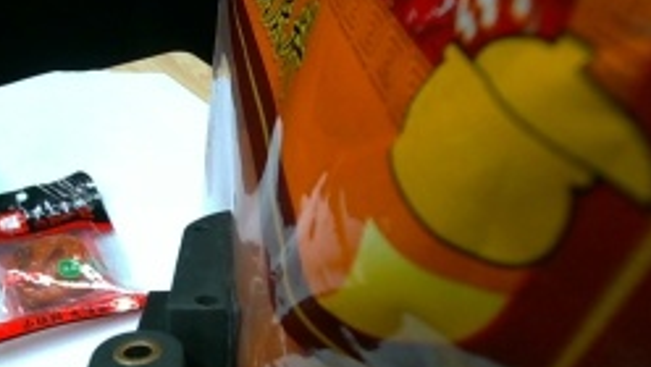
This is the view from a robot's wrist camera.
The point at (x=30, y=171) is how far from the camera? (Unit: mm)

The camera is 480 mm from the point at (x=30, y=171).

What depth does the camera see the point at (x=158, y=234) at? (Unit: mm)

Somewhere near 441 mm.

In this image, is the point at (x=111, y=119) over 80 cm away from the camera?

no

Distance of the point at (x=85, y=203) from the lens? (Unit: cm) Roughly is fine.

It's about 44 cm away.

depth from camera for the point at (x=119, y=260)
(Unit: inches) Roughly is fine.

16 in from the camera.

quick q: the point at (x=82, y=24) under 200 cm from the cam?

yes

